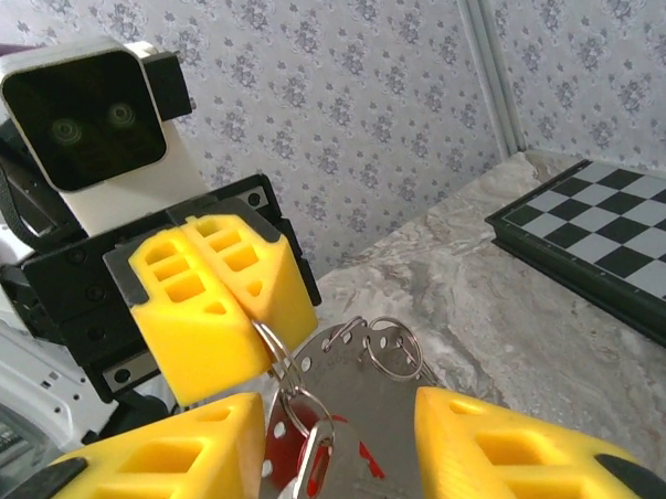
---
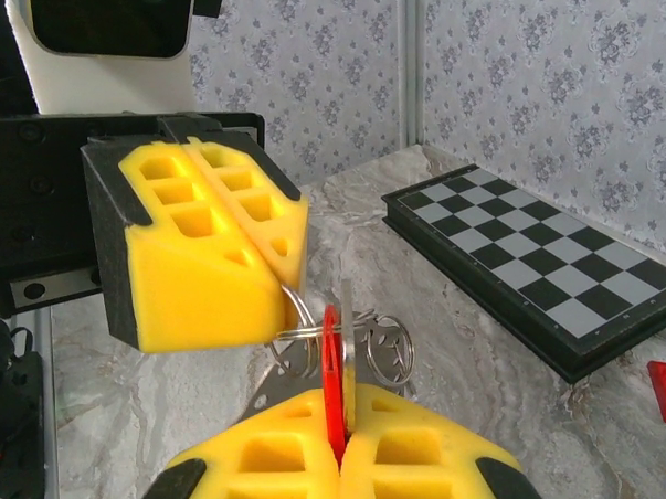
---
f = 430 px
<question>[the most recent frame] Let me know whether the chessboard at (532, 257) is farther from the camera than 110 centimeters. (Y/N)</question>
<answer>N.</answer>
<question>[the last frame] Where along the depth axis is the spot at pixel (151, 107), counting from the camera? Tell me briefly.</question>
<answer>Close to 15.2 centimeters.</answer>
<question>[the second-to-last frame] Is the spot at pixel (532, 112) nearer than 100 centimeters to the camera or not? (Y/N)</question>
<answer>Y.</answer>
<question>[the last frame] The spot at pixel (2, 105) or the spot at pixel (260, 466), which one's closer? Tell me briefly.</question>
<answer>The spot at pixel (260, 466) is nearer the lens.</answer>
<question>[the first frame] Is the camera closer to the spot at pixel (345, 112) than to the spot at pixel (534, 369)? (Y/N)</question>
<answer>N.</answer>
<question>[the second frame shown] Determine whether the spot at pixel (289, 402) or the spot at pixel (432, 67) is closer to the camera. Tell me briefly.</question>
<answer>The spot at pixel (289, 402) is the nearer one.</answer>
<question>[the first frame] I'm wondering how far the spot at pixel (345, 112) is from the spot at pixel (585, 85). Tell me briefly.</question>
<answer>Around 38.1 centimeters.</answer>
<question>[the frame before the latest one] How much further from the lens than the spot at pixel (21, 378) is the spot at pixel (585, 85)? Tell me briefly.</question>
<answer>About 25.9 centimeters further away.</answer>
